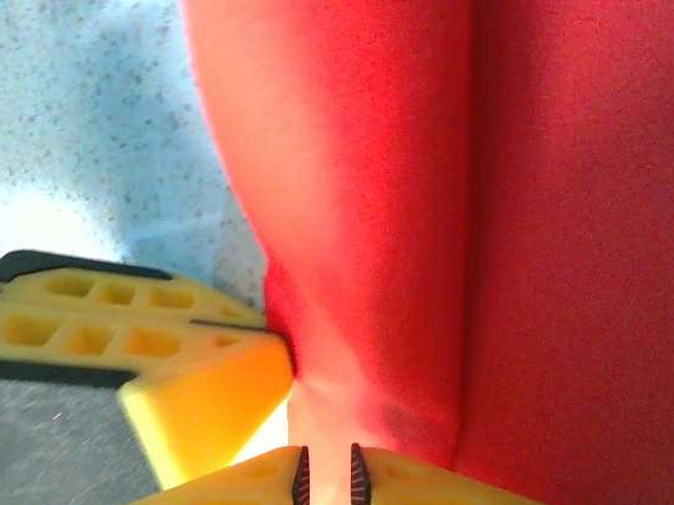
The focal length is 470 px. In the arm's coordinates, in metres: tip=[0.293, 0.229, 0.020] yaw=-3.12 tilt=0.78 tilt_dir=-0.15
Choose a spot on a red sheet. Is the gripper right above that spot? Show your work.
Red sheet: at (341, 117)
Where the gripper would land: (364, 445)
Gap right in the picture ≈ -0.006 m
Gap up in the picture ≈ 0.065 m
Picture right, in the arm's axes = (cos(yaw), sin(yaw)) = (cos(-3.12), sin(-3.12)) = (-1.000, -0.022)
Picture up, in the arm's axes = (-sin(yaw), cos(yaw)) = (0.022, -1.000)
Move = gap right × picture right + gap up × picture up = -0.006 × (-1.000, -0.022) + 0.065 × (0.022, -1.000) = (0.007, -0.065) m
Goal = tip + move = (0.293, 0.229) + (0.007, -0.065) = (0.300, 0.164) m
Distance to move = √(0.007² + (-0.065)²) = 0.065 m
Lined up (within 0.02 m)? 0.065 ≥ 0.02, so no
